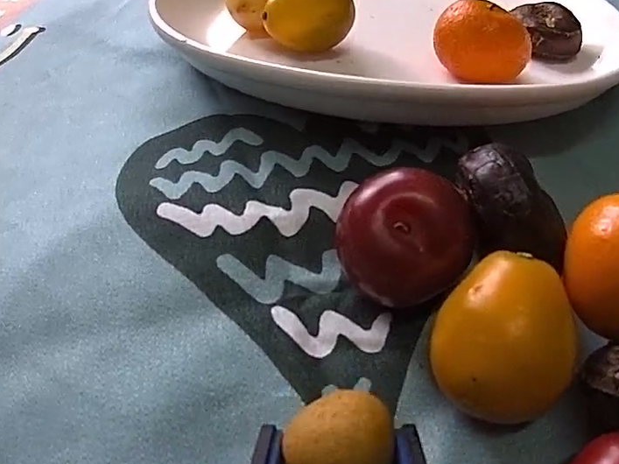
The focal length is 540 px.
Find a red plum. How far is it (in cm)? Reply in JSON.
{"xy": [406, 235], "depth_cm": 13.6}
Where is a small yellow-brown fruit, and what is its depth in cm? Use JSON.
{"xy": [338, 461], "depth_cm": 10.8}
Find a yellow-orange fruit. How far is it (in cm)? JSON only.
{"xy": [504, 339], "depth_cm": 11.6}
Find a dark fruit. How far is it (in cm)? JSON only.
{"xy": [548, 30], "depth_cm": 23.2}
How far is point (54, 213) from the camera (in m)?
0.17
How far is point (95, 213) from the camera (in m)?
0.17
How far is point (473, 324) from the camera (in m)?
0.12
